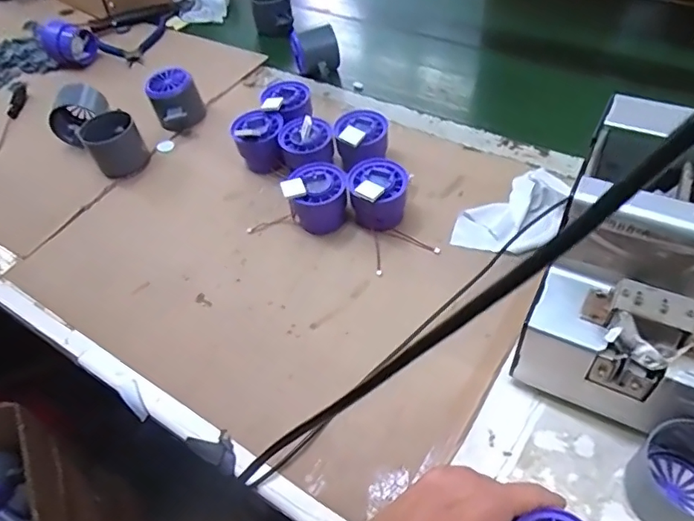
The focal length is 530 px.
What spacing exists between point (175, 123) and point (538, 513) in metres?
0.56

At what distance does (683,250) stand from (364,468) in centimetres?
24.9

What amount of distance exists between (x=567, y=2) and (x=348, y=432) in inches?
33.98

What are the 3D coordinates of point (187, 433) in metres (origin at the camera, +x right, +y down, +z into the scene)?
(-0.124, 0.135, 0.412)

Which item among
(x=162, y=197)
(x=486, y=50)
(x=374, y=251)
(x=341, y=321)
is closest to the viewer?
(x=341, y=321)

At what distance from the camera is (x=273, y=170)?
0.58 m

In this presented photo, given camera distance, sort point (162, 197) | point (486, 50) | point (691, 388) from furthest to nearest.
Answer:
point (486, 50), point (162, 197), point (691, 388)

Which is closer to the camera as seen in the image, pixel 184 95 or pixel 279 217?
pixel 279 217

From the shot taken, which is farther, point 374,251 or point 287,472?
point 374,251

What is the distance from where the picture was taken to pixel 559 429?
1.260 feet

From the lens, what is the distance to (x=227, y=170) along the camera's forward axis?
598mm

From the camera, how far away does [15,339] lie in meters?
0.75

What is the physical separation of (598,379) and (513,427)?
2.91 inches

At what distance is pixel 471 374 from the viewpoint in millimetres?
415

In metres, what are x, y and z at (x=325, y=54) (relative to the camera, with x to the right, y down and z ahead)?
(-0.028, -0.270, 0.692)

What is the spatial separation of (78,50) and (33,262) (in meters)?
0.38

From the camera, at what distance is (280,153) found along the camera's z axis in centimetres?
56.1

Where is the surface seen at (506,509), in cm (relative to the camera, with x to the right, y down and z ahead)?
(8.9, 13.9, 29.3)

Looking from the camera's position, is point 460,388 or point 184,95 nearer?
point 460,388

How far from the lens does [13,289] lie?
0.52 m

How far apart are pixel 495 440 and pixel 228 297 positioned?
25.7 cm

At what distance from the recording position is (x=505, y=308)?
1.437 ft

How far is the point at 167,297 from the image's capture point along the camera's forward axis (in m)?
0.49
